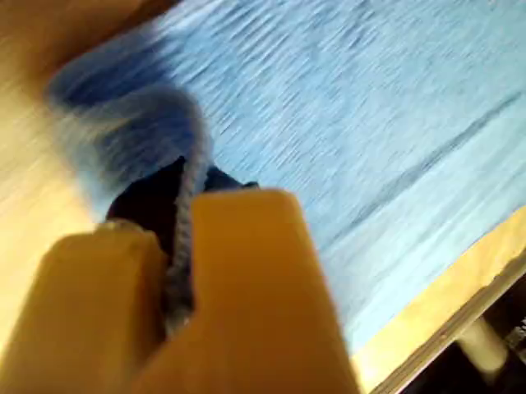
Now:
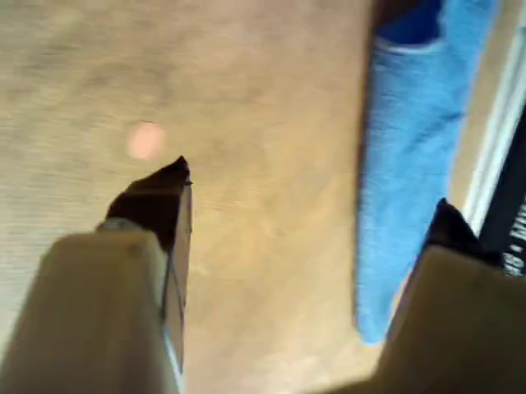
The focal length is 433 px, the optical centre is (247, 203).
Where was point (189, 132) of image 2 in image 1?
out of view
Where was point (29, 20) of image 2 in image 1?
out of view
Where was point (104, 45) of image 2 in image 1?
out of view
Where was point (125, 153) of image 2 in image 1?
out of view
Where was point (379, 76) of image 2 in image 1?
out of view
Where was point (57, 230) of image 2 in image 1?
out of view
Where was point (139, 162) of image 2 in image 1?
out of view
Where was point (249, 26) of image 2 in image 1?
out of view
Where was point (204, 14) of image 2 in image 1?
out of view
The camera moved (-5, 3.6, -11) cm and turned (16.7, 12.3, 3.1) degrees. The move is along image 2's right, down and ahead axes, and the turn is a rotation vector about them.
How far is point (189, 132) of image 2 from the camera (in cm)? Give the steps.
Same point in image 1: out of view, so can't triangulate
Estimated depth: about 14.2 cm
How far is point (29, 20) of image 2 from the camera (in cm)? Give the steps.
Same point in image 1: out of view, so can't triangulate
Estimated depth: about 9.2 cm
